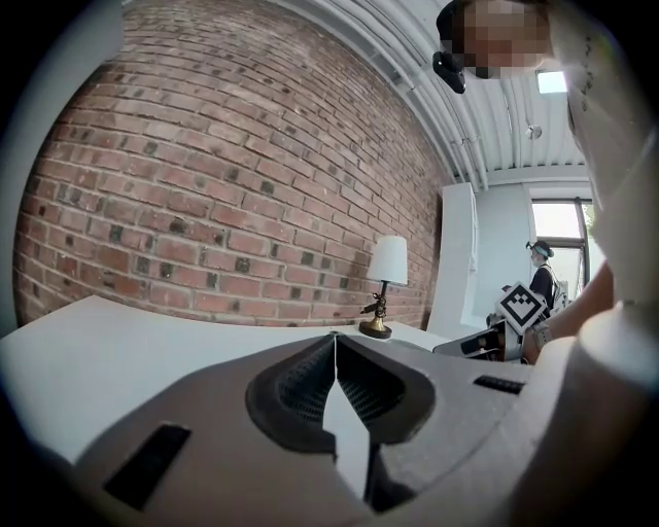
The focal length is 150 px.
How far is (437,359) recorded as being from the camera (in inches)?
2.46

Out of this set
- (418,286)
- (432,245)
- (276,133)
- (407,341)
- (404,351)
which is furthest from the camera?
(432,245)

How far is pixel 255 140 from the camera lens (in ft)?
1.20

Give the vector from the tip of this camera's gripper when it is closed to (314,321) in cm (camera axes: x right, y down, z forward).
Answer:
(-6.7, 16.2, 42.2)

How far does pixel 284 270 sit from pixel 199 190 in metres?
0.32

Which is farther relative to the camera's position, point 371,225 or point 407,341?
point 371,225

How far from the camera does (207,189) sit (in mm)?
315

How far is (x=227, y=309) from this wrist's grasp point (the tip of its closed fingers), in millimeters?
392

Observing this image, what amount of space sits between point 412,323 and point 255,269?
3.646 feet

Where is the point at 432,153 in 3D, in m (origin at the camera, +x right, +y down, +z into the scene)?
(1.037, -1.098, 1.225)

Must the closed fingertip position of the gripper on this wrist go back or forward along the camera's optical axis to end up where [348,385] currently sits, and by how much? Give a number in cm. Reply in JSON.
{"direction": "back", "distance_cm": 2.1}

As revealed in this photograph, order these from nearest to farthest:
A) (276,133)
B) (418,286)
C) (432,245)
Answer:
(276,133), (418,286), (432,245)

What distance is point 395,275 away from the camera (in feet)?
1.70

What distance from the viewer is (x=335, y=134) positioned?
52.9 cm

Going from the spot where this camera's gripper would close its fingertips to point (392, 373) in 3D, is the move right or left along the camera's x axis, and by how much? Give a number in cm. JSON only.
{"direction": "right", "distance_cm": 1.9}

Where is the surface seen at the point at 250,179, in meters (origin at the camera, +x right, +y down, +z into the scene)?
(-0.225, -0.230, 0.378)

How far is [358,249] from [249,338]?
500 millimetres

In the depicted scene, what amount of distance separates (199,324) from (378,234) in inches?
29.34

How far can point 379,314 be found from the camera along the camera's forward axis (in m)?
0.56

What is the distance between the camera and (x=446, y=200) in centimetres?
113.6

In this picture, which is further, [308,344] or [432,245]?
[432,245]

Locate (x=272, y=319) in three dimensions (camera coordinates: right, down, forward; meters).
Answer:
(-0.179, 0.178, 0.441)

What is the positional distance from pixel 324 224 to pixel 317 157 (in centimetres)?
24.8

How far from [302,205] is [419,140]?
4.395ft

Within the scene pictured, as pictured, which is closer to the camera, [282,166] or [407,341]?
[282,166]

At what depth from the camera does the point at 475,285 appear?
1391mm

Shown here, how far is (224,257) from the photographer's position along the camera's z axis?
1.174 feet
